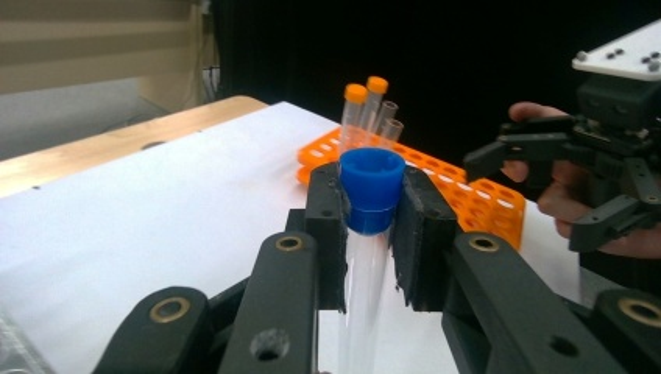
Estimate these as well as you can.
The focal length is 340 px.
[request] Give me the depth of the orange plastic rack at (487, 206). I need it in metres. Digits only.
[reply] 0.358
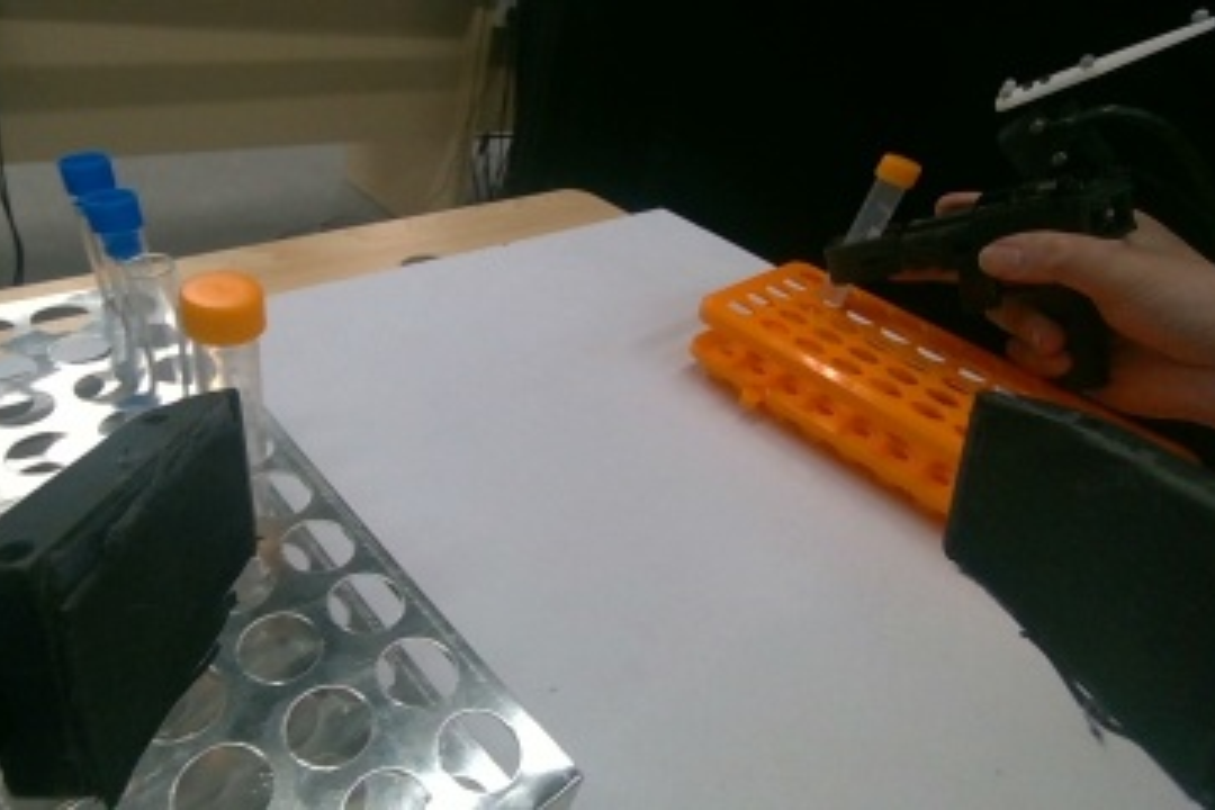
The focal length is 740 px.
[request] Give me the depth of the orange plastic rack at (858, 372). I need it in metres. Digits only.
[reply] 0.389
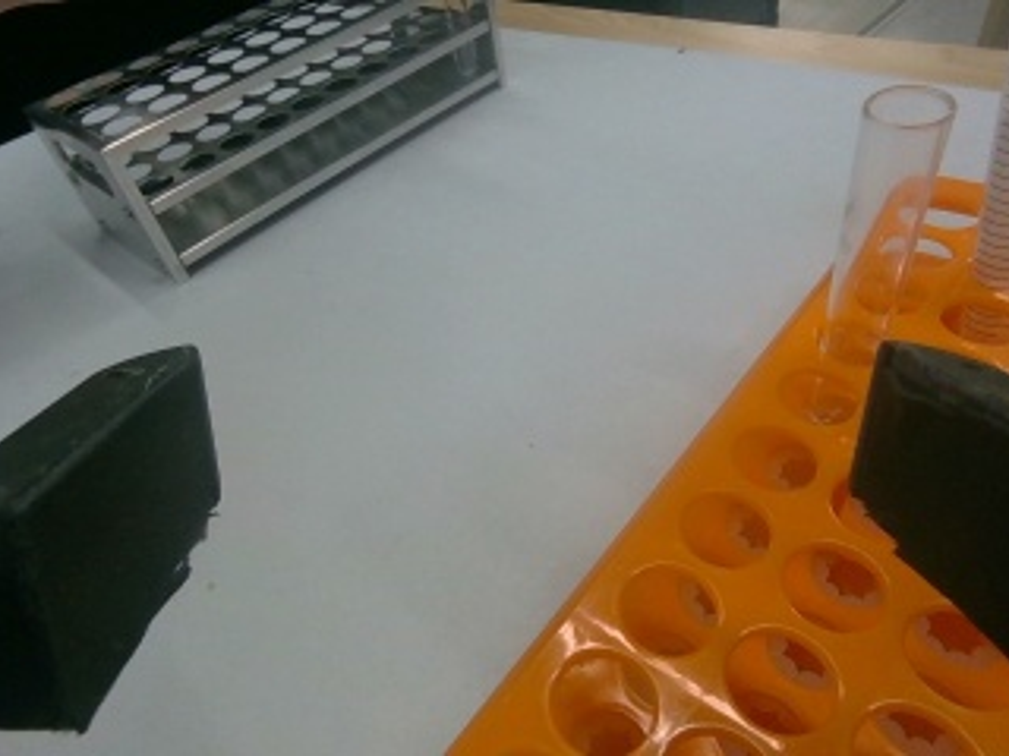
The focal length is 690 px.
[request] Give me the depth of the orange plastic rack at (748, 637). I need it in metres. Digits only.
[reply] 0.127
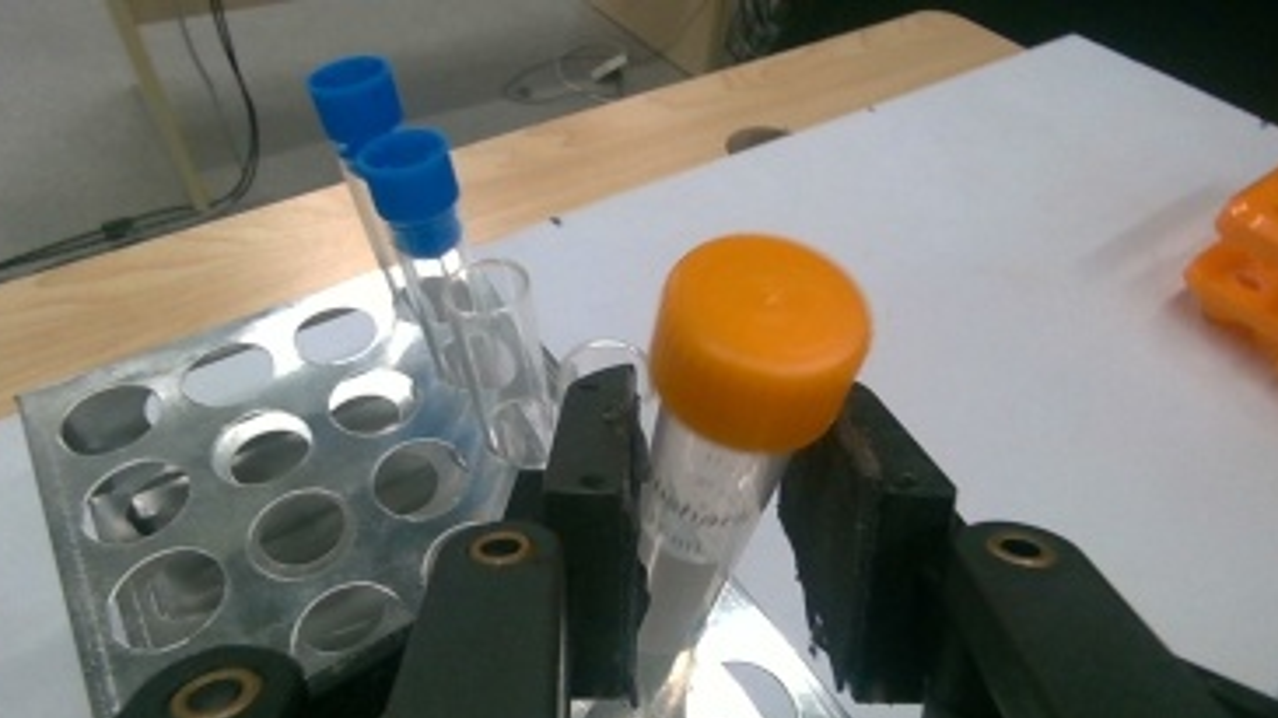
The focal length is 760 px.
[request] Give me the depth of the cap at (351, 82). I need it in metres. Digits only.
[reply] 0.140
